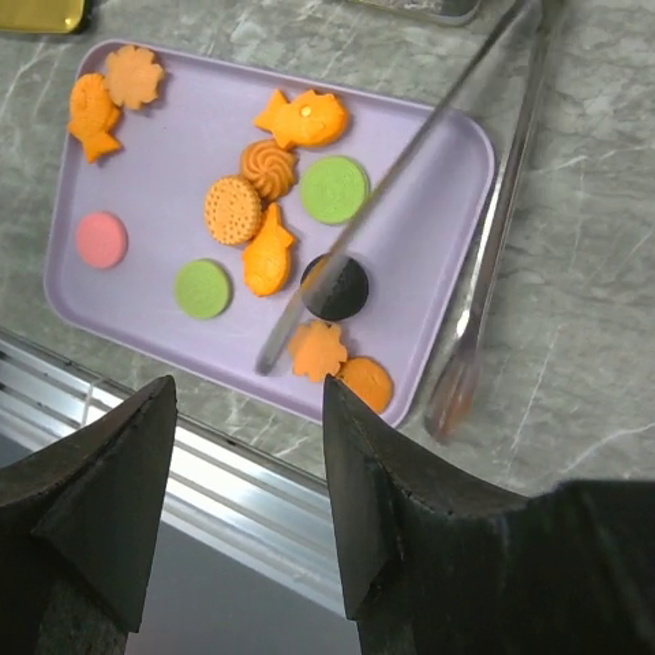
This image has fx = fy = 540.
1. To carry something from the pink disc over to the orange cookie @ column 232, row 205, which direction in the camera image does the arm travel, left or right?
right
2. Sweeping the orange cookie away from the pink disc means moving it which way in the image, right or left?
right
